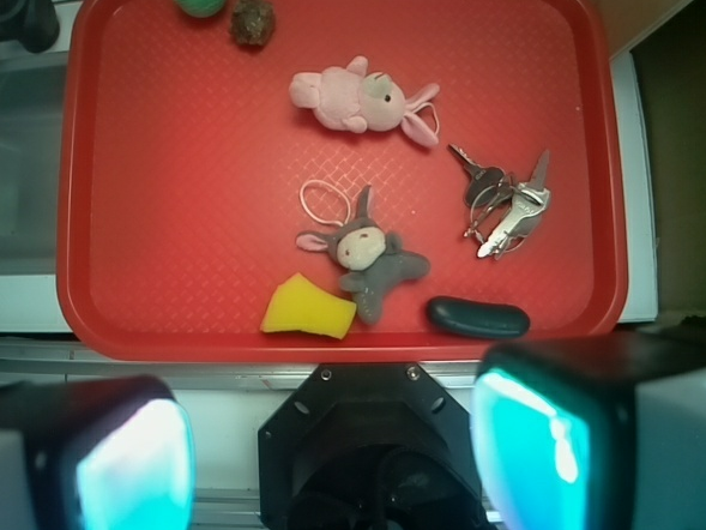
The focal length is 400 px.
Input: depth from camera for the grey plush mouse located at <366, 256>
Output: That's 24.4 centimeters.
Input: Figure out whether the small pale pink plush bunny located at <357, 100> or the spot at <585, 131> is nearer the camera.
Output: Looks like the small pale pink plush bunny located at <357, 100>.
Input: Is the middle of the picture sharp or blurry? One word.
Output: Sharp
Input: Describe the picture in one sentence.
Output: A gripper with two glowing cyan fingertips is over a red tray holding a pink plush bunny, a grey plush toy, a bunch of keys, a yellow piece, a dark oblong object and a few other small items.
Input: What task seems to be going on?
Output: Picking small objects from a tray
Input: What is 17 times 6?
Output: 17 times 6 is 102.
